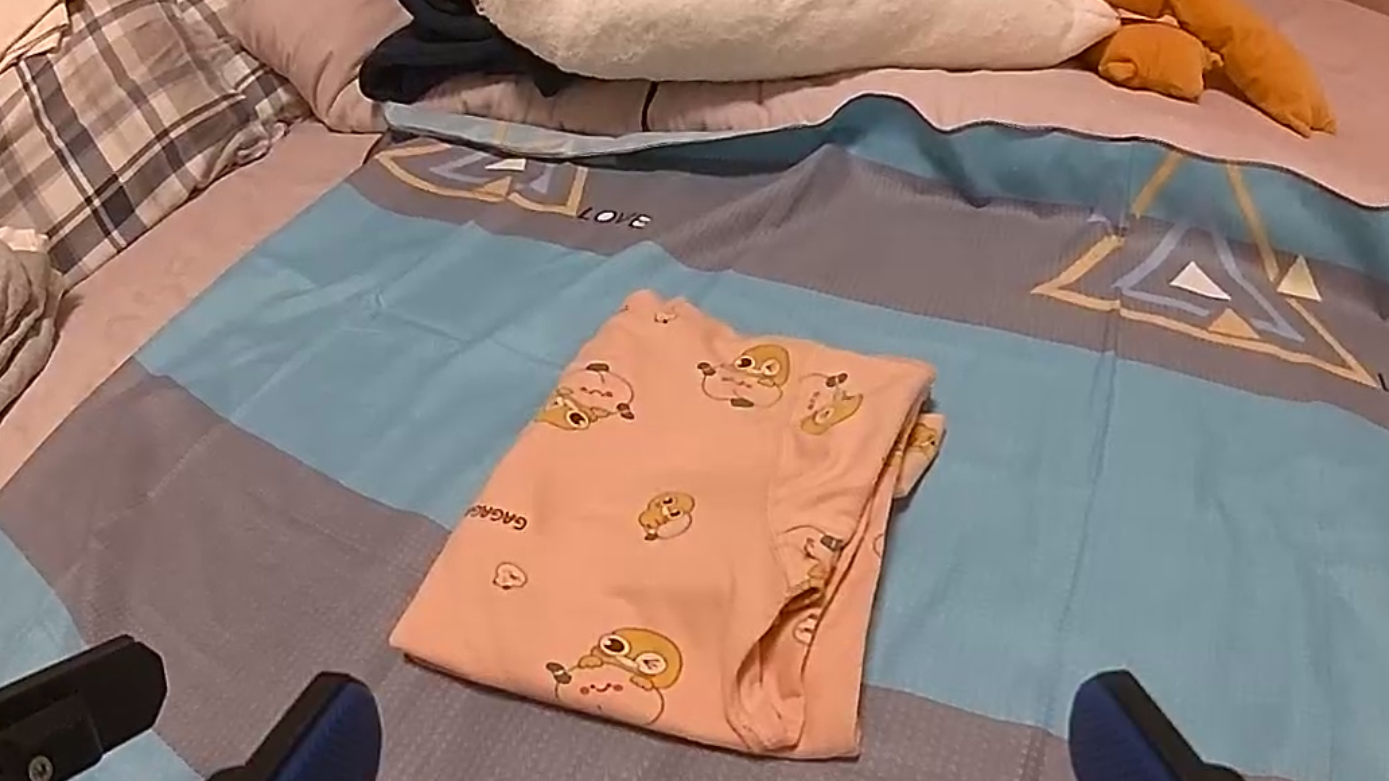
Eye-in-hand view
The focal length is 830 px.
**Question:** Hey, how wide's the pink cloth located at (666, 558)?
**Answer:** approximately 16.9cm

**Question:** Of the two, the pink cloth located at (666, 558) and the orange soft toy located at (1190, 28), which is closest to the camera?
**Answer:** the pink cloth

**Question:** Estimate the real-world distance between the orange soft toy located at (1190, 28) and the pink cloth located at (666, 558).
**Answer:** approximately 68.8cm

